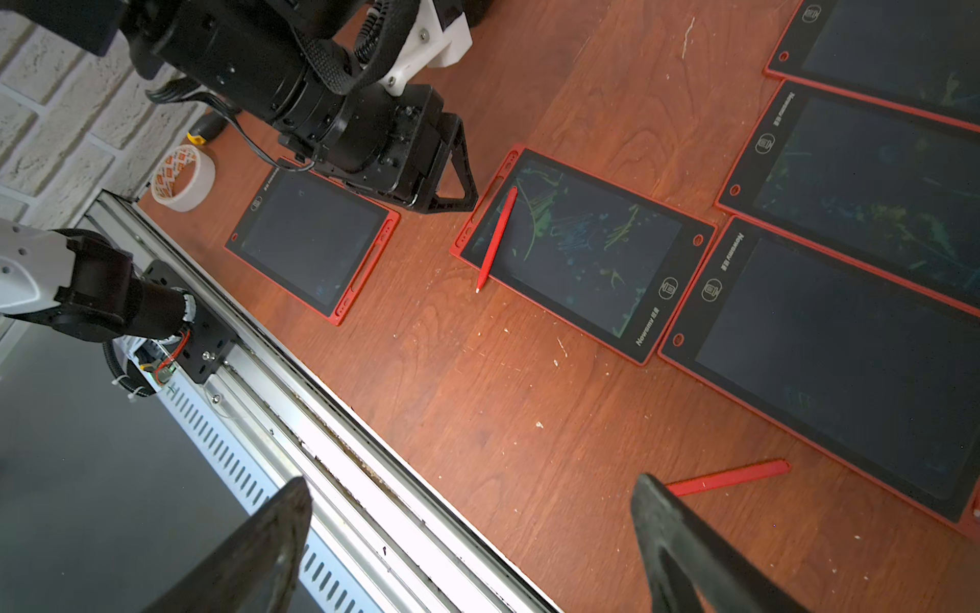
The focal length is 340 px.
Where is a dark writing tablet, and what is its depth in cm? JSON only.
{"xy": [600, 254], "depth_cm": 33.5}
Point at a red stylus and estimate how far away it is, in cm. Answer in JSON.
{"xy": [512, 194], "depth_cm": 37.0}
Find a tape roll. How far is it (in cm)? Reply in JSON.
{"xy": [185, 156], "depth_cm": 50.7}
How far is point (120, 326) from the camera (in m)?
0.362
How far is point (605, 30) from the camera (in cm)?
39.3
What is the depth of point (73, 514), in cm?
40.9
